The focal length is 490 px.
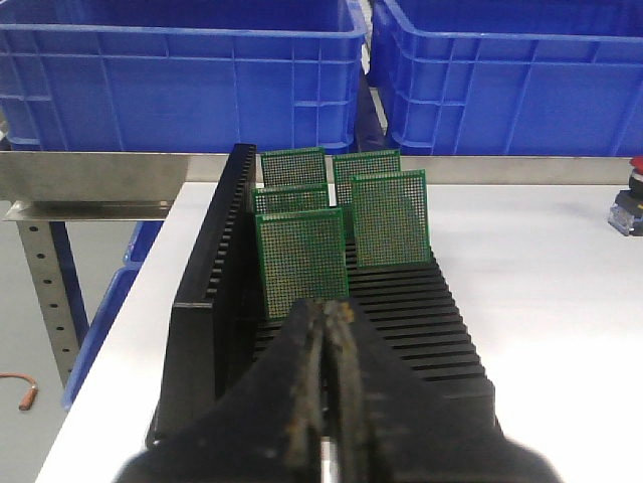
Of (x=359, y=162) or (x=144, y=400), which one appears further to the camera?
(x=359, y=162)

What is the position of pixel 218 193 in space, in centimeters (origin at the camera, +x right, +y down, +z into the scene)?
(-7.6, -2.0, 36.2)

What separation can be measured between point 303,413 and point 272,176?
0.385m

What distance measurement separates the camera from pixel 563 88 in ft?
1.806

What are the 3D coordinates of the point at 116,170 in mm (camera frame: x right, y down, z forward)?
(-237, -58, 572)

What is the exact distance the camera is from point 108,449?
0.918 feet

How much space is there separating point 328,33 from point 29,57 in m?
0.298

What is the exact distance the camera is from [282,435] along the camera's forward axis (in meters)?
0.061

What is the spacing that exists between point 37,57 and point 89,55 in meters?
0.051

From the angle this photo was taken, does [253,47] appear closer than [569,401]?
No

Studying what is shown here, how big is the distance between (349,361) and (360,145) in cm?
52.3

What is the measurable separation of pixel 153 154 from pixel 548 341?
44.1 cm

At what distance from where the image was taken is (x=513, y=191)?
58.6 cm

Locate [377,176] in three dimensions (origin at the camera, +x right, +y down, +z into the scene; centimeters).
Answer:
(4.2, -3.4, 37.5)

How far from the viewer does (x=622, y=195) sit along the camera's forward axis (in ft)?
1.652

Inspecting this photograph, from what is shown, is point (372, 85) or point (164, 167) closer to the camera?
point (164, 167)

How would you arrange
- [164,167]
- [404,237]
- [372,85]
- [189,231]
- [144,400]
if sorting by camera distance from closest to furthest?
1. [144,400]
2. [404,237]
3. [189,231]
4. [164,167]
5. [372,85]

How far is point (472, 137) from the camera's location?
0.581 metres

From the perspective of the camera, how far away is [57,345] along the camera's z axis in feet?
2.631

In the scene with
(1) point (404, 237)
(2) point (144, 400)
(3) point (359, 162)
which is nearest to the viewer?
(2) point (144, 400)

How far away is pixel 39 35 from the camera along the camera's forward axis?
0.485m

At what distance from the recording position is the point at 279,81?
528 millimetres

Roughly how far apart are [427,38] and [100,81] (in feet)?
1.116
